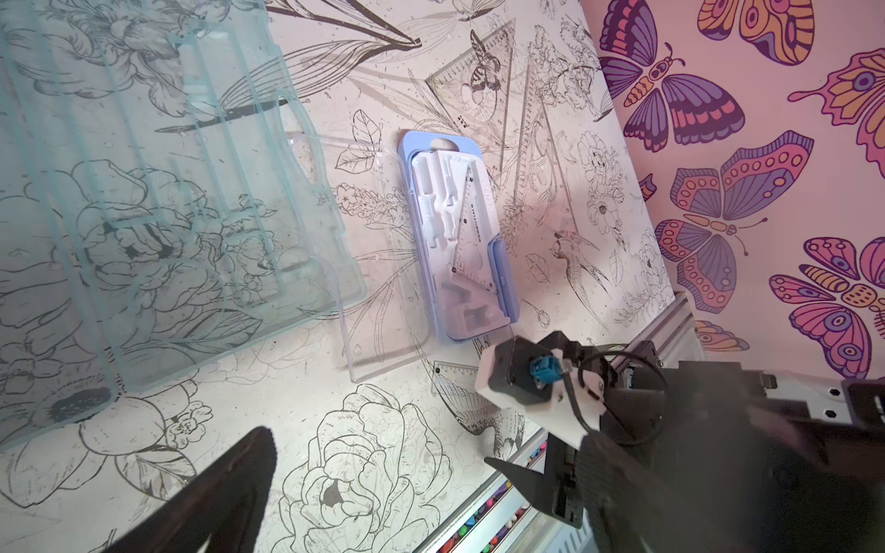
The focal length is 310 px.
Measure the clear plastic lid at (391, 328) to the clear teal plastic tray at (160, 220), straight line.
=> About 171 mm.
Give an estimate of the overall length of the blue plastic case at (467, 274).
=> About 204 mm.
